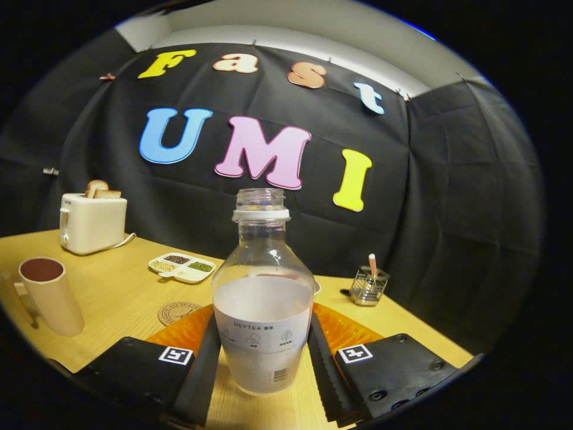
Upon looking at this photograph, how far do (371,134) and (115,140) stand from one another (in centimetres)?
124.0

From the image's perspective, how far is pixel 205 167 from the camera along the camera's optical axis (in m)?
0.681

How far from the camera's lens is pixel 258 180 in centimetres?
72.4

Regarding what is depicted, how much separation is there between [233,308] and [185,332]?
0.040 meters

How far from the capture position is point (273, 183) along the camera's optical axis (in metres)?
0.736

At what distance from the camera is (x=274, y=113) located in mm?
733

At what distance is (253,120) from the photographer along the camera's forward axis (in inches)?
28.15

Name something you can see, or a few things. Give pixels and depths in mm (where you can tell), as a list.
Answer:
- round cork coaster (175, 311): 212 mm
- white toaster (92, 222)
- tall beige cup (50, 296)
- wire holder (368, 286)
- clear plastic bottle (262, 281)
- wooden table (117, 298): 193 mm

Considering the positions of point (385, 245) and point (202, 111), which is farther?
point (385, 245)

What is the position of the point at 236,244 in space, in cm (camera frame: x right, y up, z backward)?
(-18.9, -12.8, -71.2)

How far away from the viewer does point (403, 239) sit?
83.2cm

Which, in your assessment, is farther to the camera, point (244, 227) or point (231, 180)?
point (231, 180)

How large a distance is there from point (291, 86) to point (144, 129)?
71.9 centimetres

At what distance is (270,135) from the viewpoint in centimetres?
73.0

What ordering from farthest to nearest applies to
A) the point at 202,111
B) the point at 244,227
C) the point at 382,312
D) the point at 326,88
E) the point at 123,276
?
the point at 326,88
the point at 202,111
the point at 382,312
the point at 123,276
the point at 244,227

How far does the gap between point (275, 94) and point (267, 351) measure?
97.1 cm

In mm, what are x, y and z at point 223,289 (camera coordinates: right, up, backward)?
(-32, -45, -92)

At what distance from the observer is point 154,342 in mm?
64
